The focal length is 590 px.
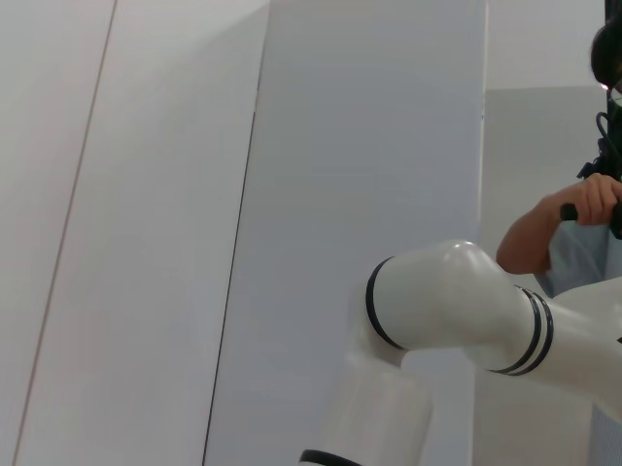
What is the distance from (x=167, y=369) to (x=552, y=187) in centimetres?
154.1

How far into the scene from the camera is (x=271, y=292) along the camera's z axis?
92.1cm

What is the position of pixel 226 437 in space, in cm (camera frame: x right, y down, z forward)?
(-11.3, 29.4, 86.7)

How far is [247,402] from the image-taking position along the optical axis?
876mm

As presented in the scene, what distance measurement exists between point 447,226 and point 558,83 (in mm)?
1360

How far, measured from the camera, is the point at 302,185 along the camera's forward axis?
0.97m

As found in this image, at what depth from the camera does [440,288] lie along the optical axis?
0.37 metres

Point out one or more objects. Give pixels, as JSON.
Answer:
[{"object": "person", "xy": [573, 234]}]

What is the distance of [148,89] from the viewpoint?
0.72 metres

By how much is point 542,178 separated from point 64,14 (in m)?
1.68

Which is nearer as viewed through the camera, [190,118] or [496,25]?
[190,118]

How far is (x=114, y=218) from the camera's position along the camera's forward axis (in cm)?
65.7

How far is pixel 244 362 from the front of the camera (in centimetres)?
89.6

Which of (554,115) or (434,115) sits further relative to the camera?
(554,115)

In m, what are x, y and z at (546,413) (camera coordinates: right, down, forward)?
(0.713, 0.524, 1.762)

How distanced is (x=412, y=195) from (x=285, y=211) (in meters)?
0.20

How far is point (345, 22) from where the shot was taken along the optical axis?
3.425 ft
